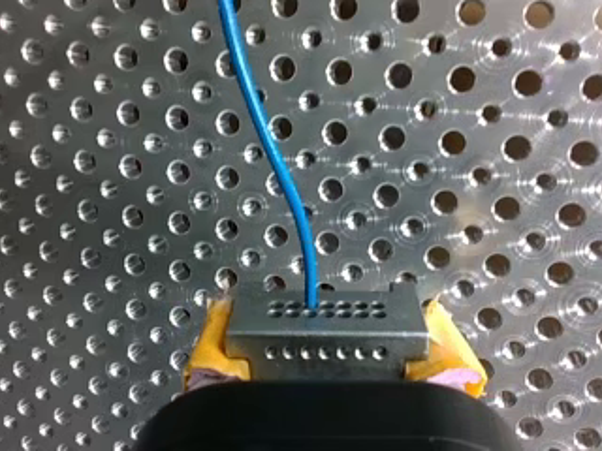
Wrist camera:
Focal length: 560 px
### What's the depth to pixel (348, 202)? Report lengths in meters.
0.203 m from the camera.

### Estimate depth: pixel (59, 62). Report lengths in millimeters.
Approximately 221 mm.

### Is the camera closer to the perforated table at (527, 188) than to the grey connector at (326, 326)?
no

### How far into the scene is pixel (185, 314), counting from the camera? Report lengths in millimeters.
Maybe 238 mm.

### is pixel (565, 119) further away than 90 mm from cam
yes

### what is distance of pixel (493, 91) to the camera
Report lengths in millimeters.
That's 181 mm.

